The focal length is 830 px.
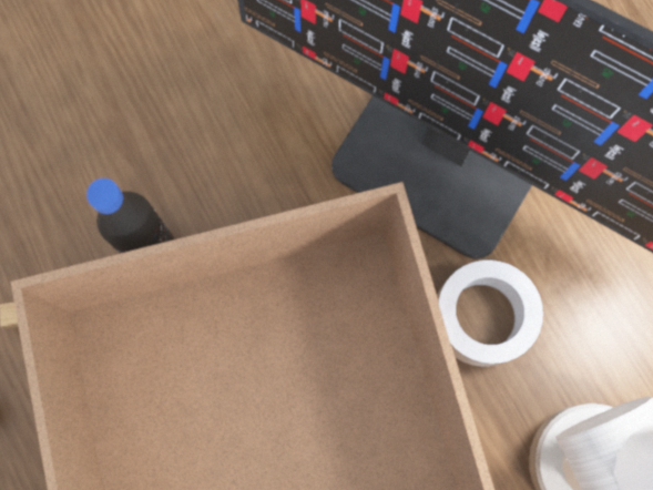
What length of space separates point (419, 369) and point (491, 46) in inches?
15.78

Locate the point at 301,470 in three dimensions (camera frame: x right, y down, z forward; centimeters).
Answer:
(-2.9, 25.2, 92.9)

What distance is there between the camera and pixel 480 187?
997 millimetres

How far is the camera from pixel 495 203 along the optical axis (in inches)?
39.10

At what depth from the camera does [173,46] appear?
3.427 ft

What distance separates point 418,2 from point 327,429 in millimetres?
481

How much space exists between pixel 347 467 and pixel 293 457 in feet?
0.20

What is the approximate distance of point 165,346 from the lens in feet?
3.14

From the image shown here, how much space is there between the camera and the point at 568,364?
0.96m

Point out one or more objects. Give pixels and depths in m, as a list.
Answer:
- monitor (488, 80): 0.757 m

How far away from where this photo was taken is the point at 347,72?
0.91 m

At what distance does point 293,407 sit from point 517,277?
29.0 centimetres

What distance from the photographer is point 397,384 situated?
95.2cm

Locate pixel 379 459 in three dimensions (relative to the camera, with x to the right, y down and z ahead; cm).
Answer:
(5.9, 24.0, 93.3)

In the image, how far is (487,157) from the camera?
912 mm
